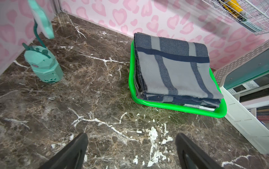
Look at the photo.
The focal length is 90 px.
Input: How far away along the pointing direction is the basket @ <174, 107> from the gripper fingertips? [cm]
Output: ~15.5 cm
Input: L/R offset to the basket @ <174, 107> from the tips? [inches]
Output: right 4.9 in
